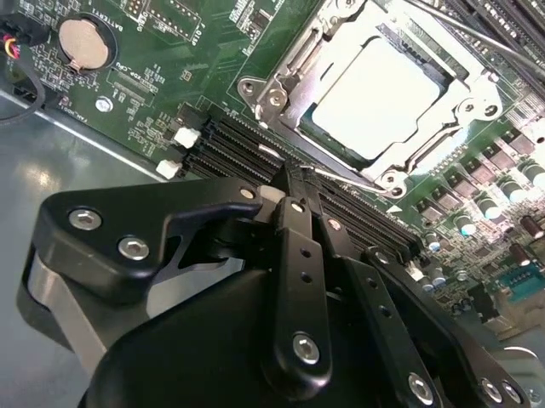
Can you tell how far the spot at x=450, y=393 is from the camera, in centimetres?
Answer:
Estimated at 8.1 cm.
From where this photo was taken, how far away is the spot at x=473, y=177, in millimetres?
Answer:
164 mm.
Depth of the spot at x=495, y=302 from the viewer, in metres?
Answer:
The spot at x=495, y=302 sits about 0.210 m away.
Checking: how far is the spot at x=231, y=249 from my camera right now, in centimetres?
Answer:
I'd say 10.9 cm.
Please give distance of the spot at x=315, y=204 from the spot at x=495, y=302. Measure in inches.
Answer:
About 6.2 in.
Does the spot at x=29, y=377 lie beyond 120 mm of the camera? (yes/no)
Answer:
Yes
